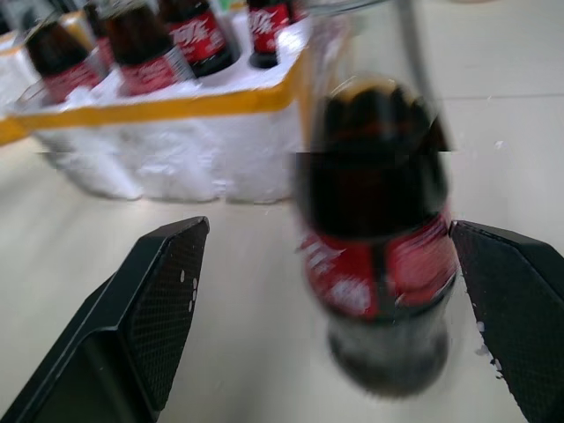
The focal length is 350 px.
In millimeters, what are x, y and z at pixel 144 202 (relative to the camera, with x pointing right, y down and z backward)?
(-125, -8, -323)

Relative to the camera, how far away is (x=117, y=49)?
0.779 ft

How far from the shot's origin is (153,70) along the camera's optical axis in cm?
24.4

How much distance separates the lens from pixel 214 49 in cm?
27.6

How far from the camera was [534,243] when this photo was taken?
7.3cm

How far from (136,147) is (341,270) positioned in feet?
0.697

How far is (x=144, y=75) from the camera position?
24.5 centimetres

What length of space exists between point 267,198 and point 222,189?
0.118 ft

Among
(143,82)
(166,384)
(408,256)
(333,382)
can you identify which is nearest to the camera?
(166,384)

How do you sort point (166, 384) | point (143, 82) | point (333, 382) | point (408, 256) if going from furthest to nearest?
point (143, 82)
point (333, 382)
point (408, 256)
point (166, 384)

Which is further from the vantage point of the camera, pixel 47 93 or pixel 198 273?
pixel 47 93

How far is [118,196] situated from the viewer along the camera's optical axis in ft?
1.084

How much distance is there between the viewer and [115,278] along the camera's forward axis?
65 mm

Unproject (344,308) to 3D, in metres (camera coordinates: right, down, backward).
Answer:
(0.022, 0.032, -0.115)

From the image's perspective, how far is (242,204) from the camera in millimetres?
288

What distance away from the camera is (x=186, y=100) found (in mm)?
215

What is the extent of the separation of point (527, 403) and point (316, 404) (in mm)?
123

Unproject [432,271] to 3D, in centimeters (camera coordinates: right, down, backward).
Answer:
(4.6, 1.8, -10.4)

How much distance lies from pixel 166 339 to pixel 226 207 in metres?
0.224

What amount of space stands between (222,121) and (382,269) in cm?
15.3

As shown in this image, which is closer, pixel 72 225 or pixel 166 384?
pixel 166 384

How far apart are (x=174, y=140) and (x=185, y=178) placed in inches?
1.46

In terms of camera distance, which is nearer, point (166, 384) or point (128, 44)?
point (166, 384)
